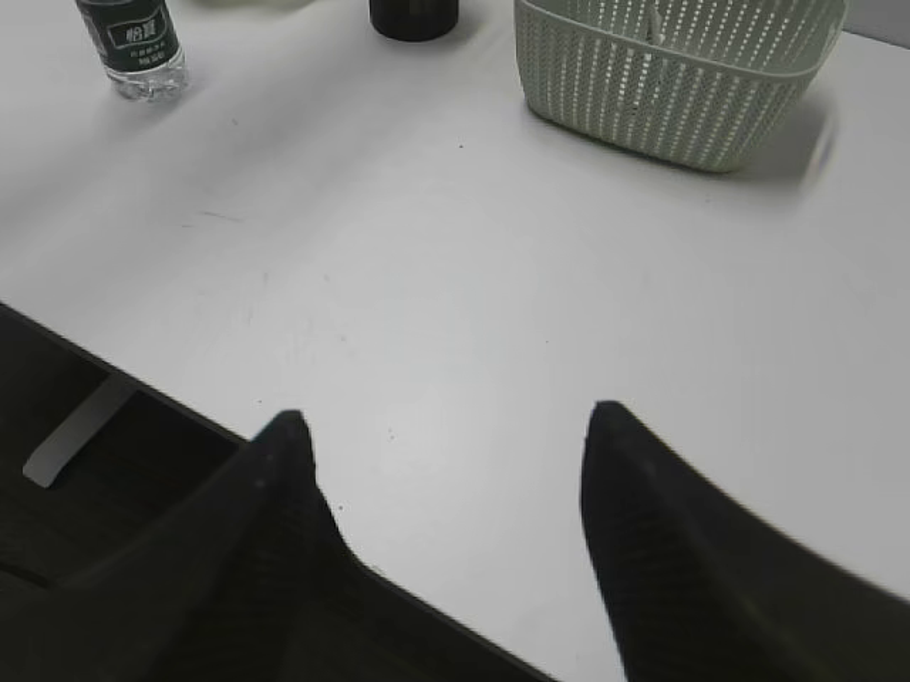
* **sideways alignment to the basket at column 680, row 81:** right 150 mm
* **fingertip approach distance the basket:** 355 mm
